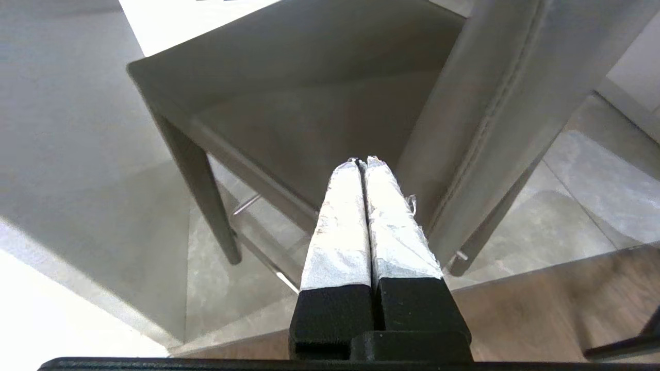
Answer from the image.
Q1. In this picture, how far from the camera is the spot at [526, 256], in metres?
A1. roughly 0.910 metres

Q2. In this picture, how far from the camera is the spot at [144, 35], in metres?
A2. roughly 0.801 metres

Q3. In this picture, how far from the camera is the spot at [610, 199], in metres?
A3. roughly 1.033 metres

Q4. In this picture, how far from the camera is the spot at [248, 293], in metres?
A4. roughly 0.834 metres

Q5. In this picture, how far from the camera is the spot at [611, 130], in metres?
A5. roughly 1.179 metres

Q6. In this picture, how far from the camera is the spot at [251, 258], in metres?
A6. roughly 0.887 metres

